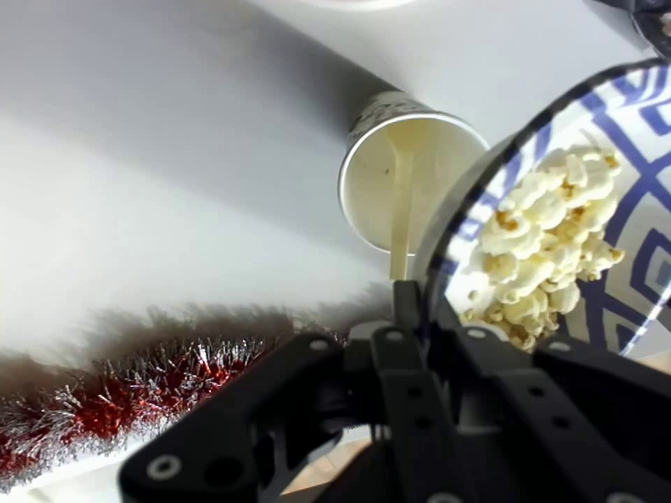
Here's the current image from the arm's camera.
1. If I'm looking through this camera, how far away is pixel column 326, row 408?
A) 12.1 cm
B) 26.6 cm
A) 12.1 cm
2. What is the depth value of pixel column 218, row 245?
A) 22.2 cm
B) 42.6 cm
B) 42.6 cm
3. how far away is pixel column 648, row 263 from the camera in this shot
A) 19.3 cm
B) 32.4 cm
A) 19.3 cm
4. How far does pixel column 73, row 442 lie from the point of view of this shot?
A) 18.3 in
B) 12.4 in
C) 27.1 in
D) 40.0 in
A) 18.3 in
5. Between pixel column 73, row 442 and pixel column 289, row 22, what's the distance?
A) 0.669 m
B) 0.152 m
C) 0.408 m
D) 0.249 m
C) 0.408 m
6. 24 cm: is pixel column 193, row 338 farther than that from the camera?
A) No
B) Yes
B) Yes
